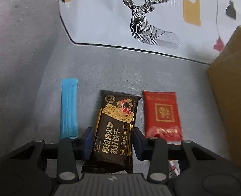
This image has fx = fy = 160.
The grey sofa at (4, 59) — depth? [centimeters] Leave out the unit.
9
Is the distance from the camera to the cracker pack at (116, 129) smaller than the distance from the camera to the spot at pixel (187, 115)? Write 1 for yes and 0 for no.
1
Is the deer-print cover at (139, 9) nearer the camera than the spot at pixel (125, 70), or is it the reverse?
spot at pixel (125, 70)
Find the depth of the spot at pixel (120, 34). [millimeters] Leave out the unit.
296
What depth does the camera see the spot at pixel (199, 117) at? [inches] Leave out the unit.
9
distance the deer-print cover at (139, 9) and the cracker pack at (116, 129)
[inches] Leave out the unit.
12
